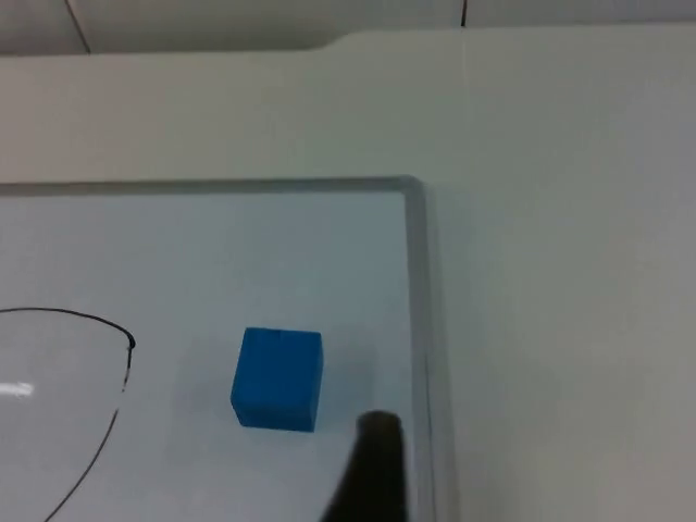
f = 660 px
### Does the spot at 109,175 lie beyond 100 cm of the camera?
no

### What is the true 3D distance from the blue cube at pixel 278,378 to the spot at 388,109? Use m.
About 0.316 m, straight-line.

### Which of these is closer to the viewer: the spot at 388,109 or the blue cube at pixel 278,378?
The blue cube at pixel 278,378 is in front.

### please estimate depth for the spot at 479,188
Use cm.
The depth is 55.4 cm.

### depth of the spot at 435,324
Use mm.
I'd say 481 mm.

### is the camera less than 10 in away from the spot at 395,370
no

